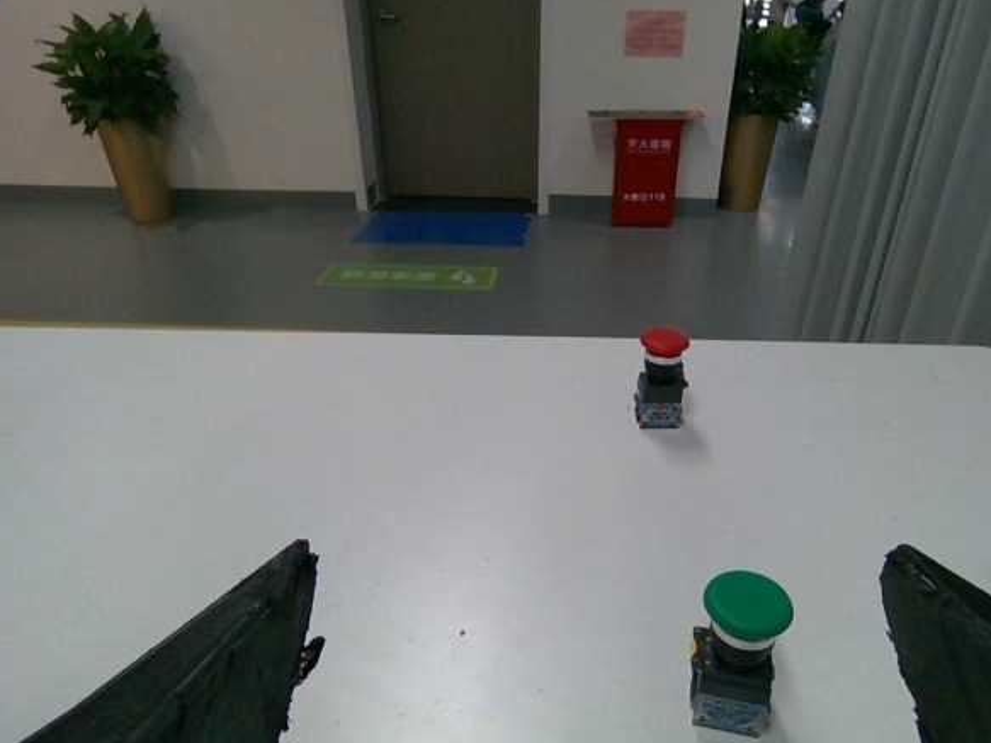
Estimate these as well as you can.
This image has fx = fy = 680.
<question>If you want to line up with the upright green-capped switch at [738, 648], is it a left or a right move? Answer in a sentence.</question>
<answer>From the hand's current position, the upright green-capped switch at [738, 648] is to the right.</answer>
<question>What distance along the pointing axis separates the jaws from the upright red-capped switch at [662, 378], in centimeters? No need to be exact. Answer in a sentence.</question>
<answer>The upright red-capped switch at [662, 378] lies ahead of the gripper tips, along the gripper axis, by 39 cm.</answer>
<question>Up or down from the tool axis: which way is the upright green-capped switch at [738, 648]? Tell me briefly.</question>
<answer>It's down.</answer>
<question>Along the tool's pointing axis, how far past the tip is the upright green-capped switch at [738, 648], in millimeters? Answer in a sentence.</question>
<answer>The approach-axis offset between the TCP and the upright green-capped switch at [738, 648] is 119 mm.</answer>
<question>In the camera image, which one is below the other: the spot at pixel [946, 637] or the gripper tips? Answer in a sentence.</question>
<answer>In the camera image, the spot at pixel [946, 637] is below the gripper tips.</answer>
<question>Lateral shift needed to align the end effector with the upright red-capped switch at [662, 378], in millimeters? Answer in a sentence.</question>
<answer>The lateral move that lines the hand up with the upright red-capped switch at [662, 378] is 91 mm to the right.</answer>
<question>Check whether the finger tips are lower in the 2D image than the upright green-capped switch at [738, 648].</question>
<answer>No.</answer>
